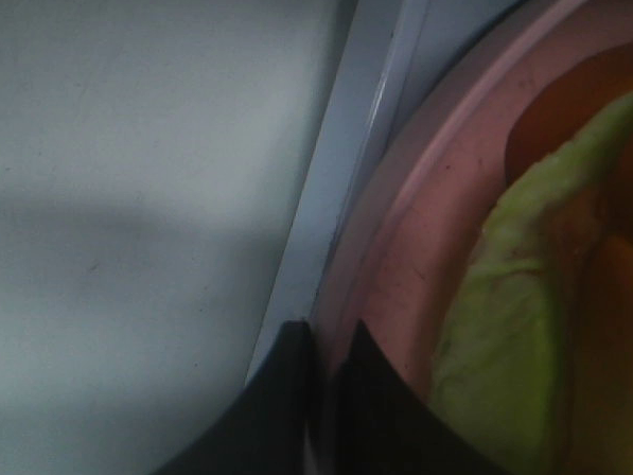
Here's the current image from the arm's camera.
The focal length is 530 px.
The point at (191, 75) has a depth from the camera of 7.1 inches.
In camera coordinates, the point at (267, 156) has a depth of 7.8 inches.
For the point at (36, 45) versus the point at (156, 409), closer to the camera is the point at (36, 45).
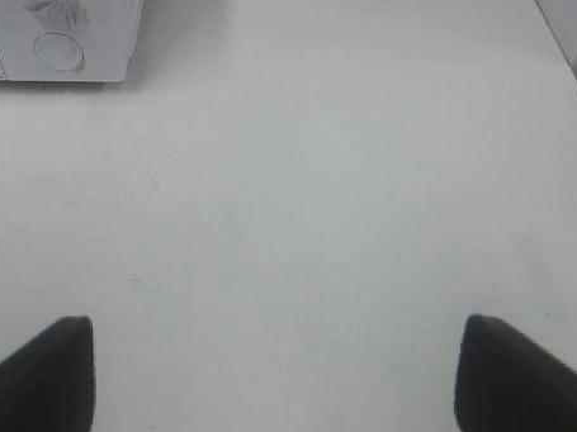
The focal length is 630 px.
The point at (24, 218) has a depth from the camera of 17.0 inches.
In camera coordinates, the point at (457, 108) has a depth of 20.7 inches.
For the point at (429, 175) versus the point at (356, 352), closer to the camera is the point at (356, 352).
